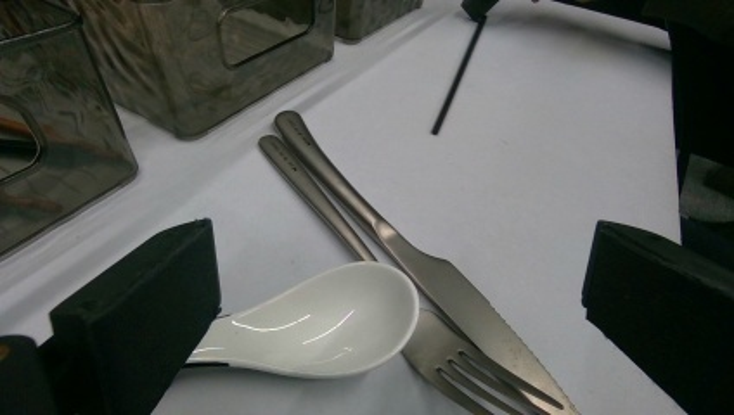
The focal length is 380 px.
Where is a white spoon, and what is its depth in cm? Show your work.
Location: (334, 325)
Endpoints: (242, 366), (415, 291)
Apparent span = √((415 - 242)² + (366 - 291)²) = 189 px
True span ≈ 6.5 cm
Distance from the camera = focal length × true span / apparent span = 380 × 6.5 / 189 = 13.1 cm
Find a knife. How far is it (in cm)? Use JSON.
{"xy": [435, 274], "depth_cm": 16.9}
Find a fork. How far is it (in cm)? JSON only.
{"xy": [437, 351], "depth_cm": 14.4}
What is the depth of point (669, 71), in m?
0.366
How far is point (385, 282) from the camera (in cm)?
14.4
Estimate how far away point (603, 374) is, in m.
0.150
